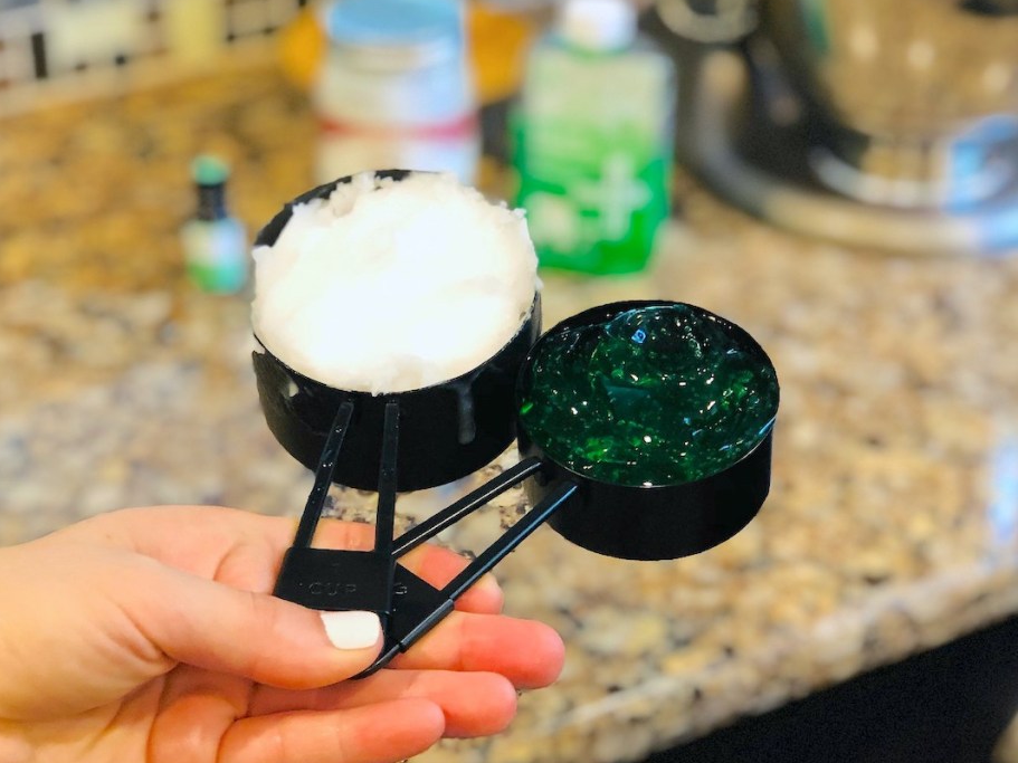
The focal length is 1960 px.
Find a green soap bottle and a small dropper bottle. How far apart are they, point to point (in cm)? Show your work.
Green soap bottle: at (596, 137), depth ≈ 95.5 cm
Small dropper bottle: at (213, 232), depth ≈ 95.2 cm
Offset in the image plane ≈ 19.1 cm
Depth offset = 95.5 - 95.2 = 0.3 cm
Straight-line distance = sqrt(offset in the image plane^2 + depth offset^2) = sqrt(19.1^2 + 0.3^2) = 19.1 cm
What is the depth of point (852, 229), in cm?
100.5
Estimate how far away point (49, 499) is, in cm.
86.6
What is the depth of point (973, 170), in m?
1.01
